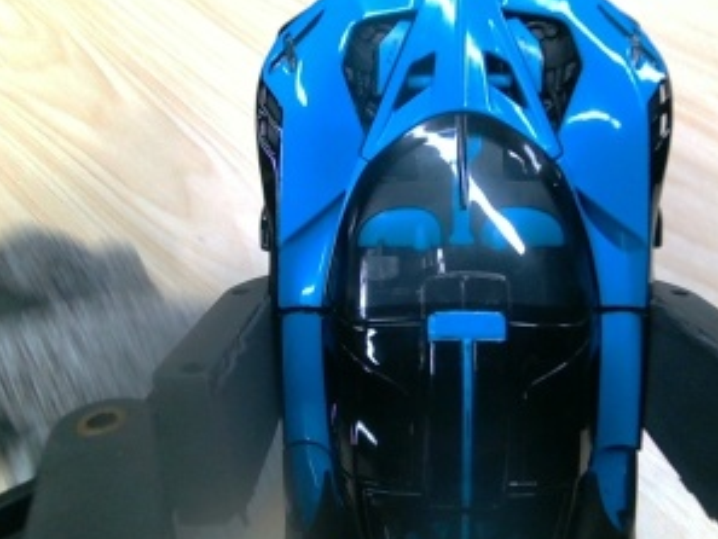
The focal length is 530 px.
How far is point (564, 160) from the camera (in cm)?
7.6
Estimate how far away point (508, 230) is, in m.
0.074
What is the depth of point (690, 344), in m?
0.072
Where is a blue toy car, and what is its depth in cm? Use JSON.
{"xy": [465, 109], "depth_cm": 7.7}
